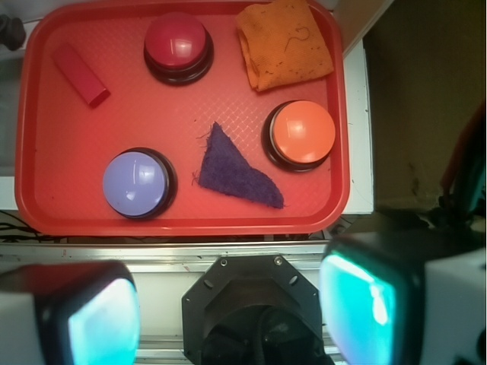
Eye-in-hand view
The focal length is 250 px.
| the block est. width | 30 millimeters |
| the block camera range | 294 millimeters |
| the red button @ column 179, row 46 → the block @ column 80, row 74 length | 130 millimeters |
